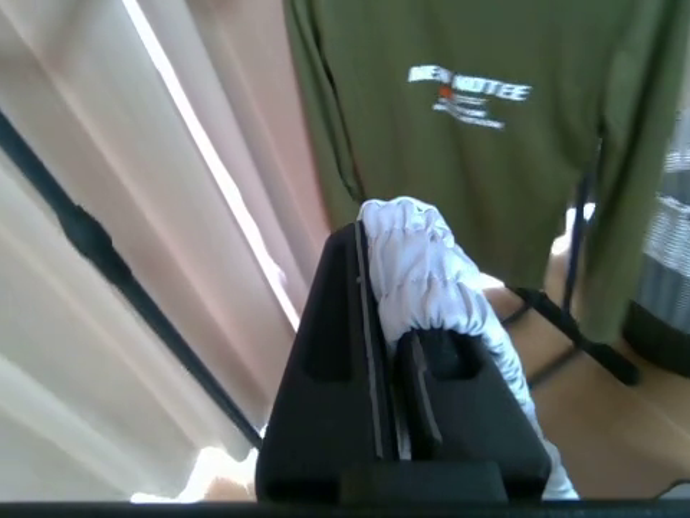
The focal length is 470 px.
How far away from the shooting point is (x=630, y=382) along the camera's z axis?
3.134ft

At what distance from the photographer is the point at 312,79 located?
59.7 cm

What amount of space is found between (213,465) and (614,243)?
970 mm

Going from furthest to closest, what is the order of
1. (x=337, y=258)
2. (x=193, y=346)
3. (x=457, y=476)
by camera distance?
(x=193, y=346)
(x=337, y=258)
(x=457, y=476)

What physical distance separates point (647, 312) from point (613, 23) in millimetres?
644

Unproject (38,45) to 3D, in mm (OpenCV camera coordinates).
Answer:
(-335, -233, 501)

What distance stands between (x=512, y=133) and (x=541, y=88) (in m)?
0.063

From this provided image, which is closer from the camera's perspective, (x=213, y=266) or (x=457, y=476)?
(x=457, y=476)

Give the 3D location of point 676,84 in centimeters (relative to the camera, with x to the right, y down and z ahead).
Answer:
(31.7, -16.7, 45.0)

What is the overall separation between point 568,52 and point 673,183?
0.674 m

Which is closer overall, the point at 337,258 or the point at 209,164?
the point at 337,258

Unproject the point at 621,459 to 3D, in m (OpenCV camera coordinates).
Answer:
(0.514, 0.374, 0.871)

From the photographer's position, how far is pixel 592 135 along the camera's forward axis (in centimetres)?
51.0

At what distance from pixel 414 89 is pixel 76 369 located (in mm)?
673

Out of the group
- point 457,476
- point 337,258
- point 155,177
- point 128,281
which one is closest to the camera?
point 457,476

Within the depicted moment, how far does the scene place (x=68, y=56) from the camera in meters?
0.514

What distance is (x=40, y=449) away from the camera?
82.8cm

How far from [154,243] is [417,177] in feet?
1.331

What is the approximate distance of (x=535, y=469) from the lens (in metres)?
0.069

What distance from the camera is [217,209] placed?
686 millimetres

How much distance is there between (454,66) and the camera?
0.522 metres

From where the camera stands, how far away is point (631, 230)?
58.3 cm
